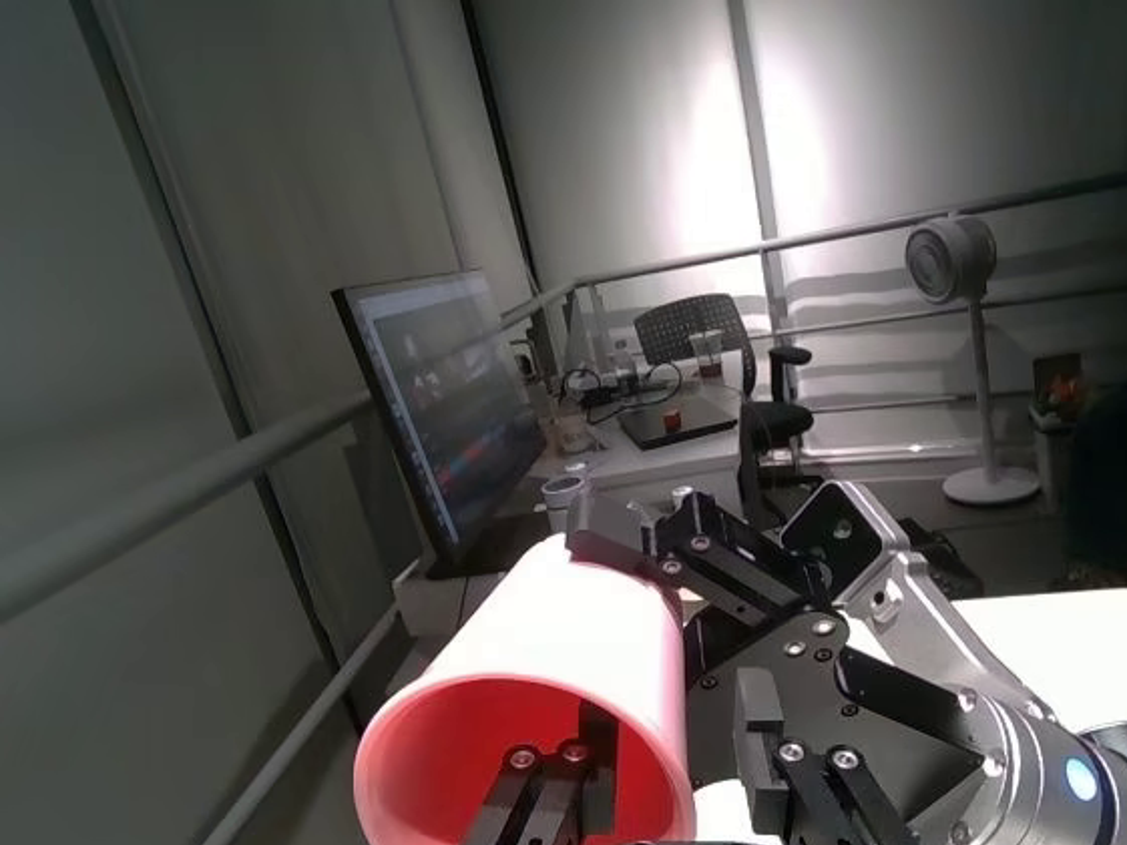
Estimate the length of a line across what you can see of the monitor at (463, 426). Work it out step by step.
True size ≈ 35.3 cm
Edges: (406, 282), (496, 508)
Size in pixels = √((496 − 406)² + (508 − 282)²) = 243 px
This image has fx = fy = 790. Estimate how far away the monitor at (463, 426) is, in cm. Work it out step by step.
Depth = focal length × true size / size in pixels = 790 × 35.3 / 243 = 114.8 cm
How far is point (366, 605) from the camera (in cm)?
154.9
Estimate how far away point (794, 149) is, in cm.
290.2
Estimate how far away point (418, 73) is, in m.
2.375
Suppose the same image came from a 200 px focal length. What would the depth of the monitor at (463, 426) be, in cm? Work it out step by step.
Depth = focal length × true size / size in pixels = 200 × 35.3 / 243 = 29.1 cm
